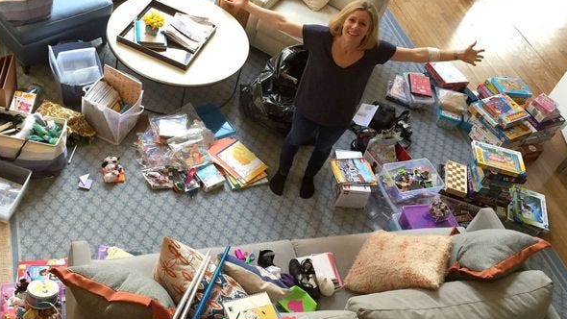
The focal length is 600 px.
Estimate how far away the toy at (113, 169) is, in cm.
327.1
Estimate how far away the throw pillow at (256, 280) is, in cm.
226.0
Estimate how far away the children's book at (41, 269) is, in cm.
272.1
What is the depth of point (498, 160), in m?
3.516
